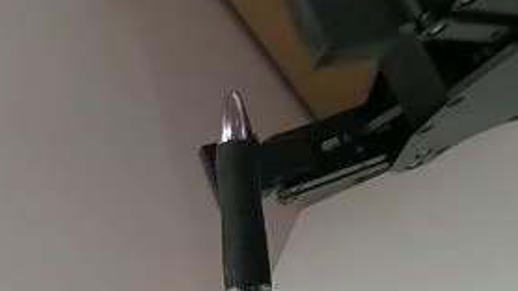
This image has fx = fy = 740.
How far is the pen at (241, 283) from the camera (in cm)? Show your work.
True size ≈ 1.1 cm
Endpoints: (226, 285), (270, 282)
Size in the image = √((270 - 226)² + (285 - 282)²) = 44 px
Distance from the camera = focal length × true size / size in the image = 740 × 1.1 / 44 = 18.5 cm
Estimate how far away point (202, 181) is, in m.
0.794
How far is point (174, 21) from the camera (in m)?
0.866
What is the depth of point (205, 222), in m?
0.774
